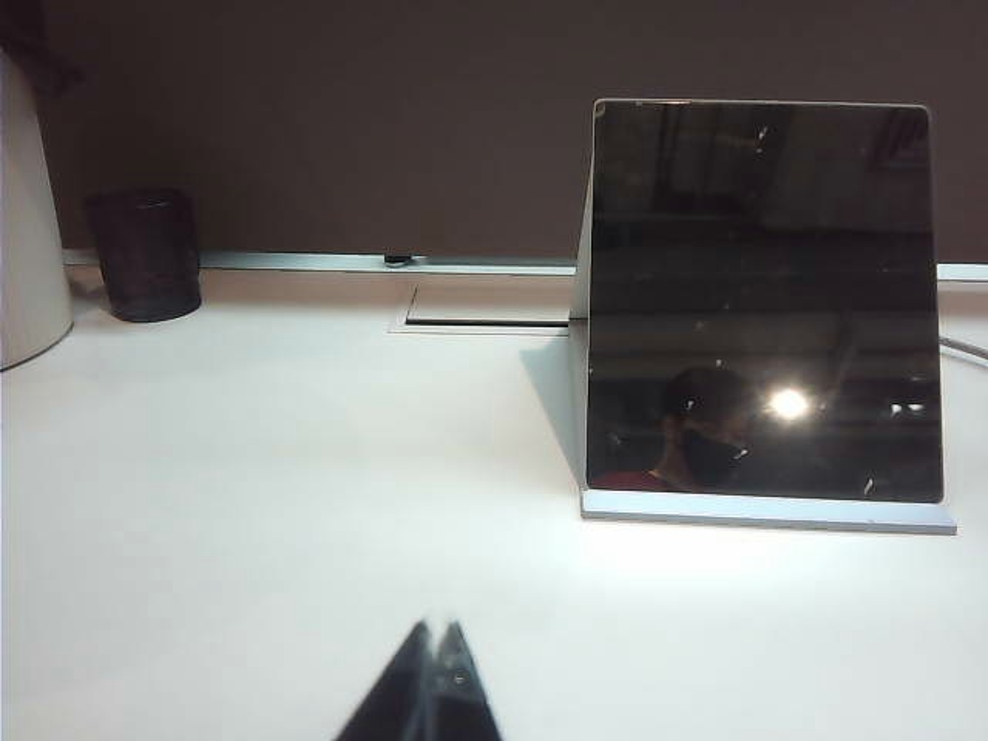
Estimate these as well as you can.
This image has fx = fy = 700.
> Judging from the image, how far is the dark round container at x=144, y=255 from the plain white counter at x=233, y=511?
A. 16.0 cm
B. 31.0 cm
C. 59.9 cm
B
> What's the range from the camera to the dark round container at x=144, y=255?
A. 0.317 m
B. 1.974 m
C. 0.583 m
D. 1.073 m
C
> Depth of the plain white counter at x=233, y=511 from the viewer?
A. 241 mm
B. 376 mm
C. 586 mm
B
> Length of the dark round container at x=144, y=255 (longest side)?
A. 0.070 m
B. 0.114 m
B
